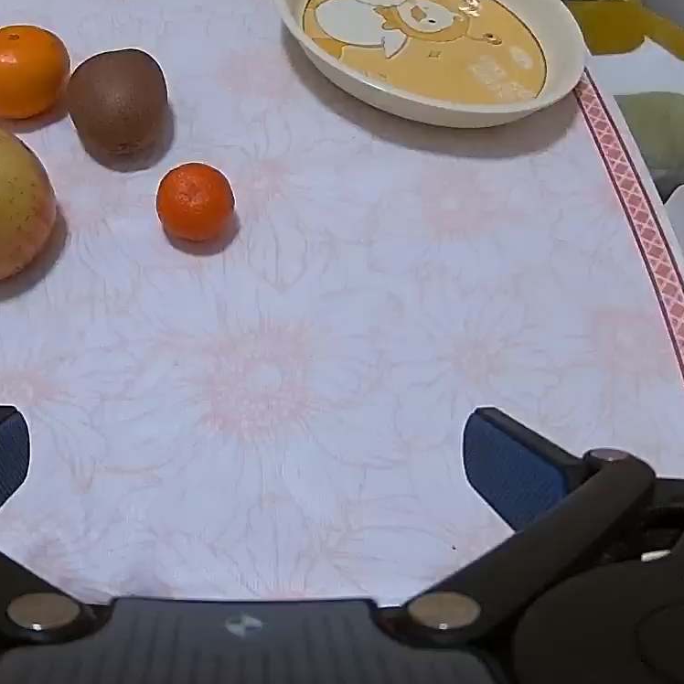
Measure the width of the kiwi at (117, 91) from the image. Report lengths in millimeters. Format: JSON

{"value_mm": 52}

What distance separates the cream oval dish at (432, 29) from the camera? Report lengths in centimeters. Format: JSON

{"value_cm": 42.4}

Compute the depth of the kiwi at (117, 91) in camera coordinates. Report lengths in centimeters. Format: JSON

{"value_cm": 33.4}

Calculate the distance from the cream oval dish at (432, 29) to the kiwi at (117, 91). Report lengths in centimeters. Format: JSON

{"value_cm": 21.9}

